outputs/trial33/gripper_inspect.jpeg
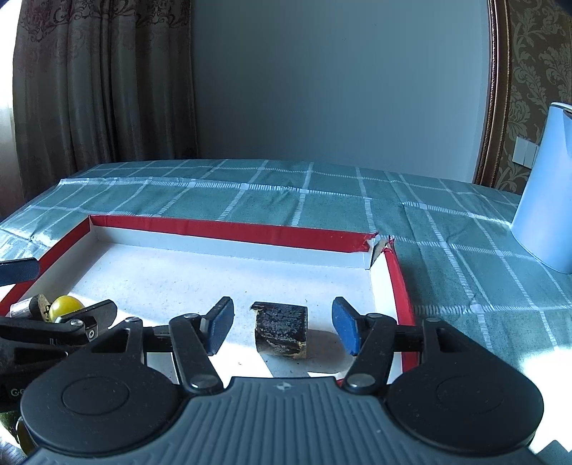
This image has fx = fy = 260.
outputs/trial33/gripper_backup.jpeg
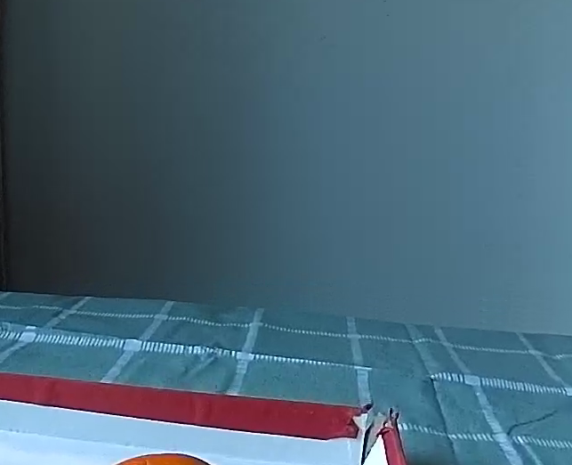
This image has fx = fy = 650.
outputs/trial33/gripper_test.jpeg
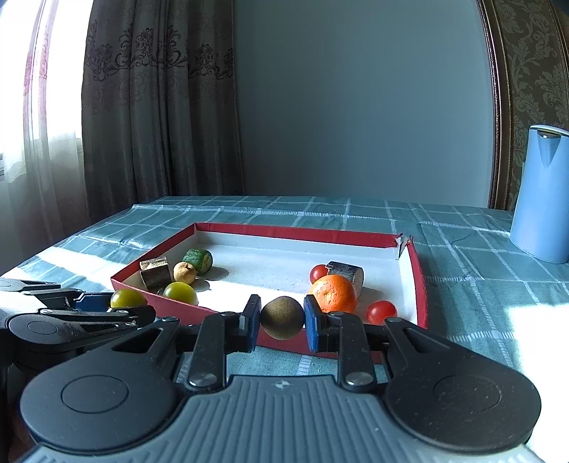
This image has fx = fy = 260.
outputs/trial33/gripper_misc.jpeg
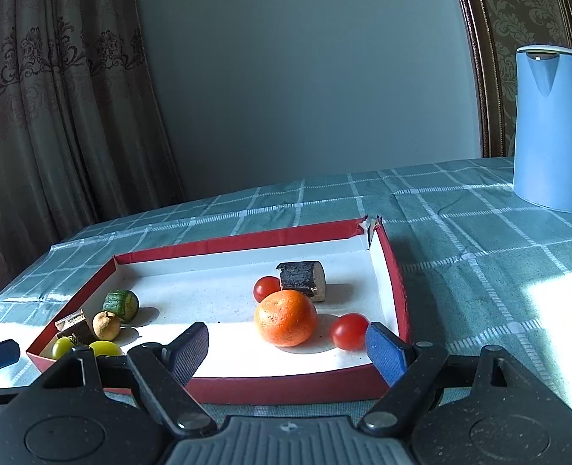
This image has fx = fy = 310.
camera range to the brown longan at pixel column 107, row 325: 25.3 cm
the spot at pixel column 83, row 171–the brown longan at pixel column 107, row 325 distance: 93.3 cm
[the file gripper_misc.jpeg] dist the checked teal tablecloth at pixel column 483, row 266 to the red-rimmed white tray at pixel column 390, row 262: 9.9 cm
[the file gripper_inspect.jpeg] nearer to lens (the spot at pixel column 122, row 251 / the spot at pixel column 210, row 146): the spot at pixel column 122, row 251
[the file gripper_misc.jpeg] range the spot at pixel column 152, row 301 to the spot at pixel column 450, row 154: 100.7 cm
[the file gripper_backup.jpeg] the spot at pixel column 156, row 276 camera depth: 129.1 cm
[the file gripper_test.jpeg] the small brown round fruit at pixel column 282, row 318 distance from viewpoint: 12.0 cm
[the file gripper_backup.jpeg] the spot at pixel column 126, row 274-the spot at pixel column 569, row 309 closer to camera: the spot at pixel column 569, row 309
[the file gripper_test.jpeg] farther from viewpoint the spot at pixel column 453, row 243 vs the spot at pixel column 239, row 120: the spot at pixel column 239, row 120
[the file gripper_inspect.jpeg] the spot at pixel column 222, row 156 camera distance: 123.3 cm
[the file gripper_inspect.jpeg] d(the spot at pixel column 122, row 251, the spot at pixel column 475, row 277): 37.7 cm
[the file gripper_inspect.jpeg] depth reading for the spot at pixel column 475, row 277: 22.5 cm
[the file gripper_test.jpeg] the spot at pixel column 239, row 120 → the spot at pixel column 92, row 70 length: 83.6 cm
